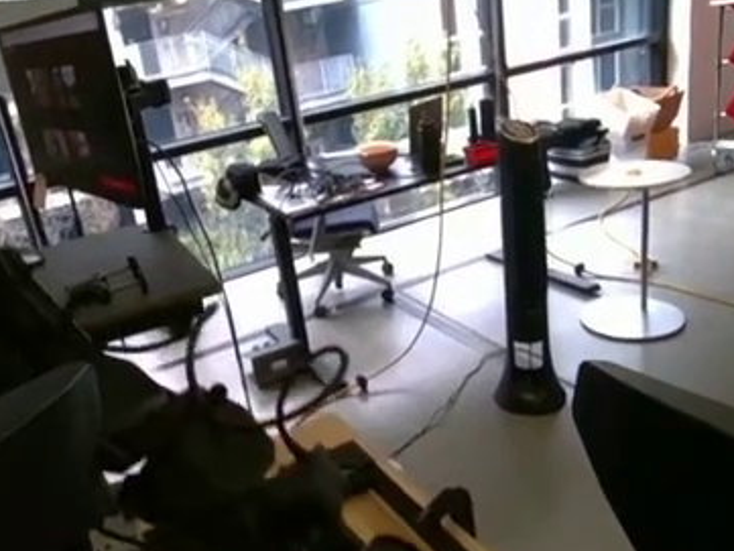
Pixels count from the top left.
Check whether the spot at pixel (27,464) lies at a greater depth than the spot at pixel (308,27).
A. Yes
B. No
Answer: B. No
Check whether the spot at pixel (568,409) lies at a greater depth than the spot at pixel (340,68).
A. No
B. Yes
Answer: A. No
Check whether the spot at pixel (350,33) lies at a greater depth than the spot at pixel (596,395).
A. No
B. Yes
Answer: B. Yes
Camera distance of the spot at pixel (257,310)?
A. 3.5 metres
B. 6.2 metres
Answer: A. 3.5 metres
